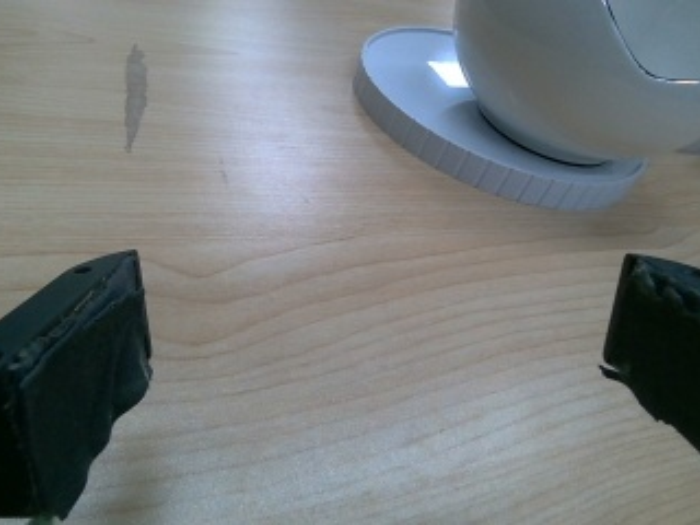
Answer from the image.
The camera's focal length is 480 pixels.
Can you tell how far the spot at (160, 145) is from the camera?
18.5 centimeters
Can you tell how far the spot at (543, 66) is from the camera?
18.9 centimeters
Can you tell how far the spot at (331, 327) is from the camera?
14.5 centimeters
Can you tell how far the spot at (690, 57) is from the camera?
23.0 centimeters
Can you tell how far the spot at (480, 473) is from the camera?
12.4 centimeters
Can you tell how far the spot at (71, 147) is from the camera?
17.1 centimeters
